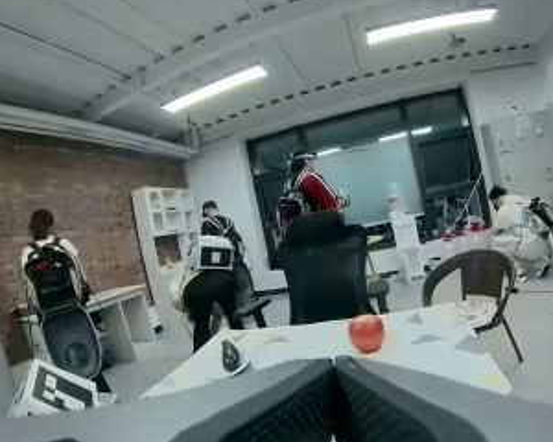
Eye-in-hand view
How far is the surface at x=515, y=78 from me, looking through this camera? [m]
=> approx. 2.84 m
Tell me the distance between the camera and the surface at x=395, y=345. [m]
=> approx. 0.53 m
How far off is the surface at x=338, y=291 from whoever took this picture? [m]
=> approx. 1.40 m
camera to the surface at x=494, y=139 distance pls
[m]
=> approx. 2.69 m
Give the depth of the surface at x=271, y=151 relative to the camera. [m]
=> approx. 4.57 m
So which is further, the surface at x=417, y=144 or the surface at x=299, y=347?
=> the surface at x=417, y=144
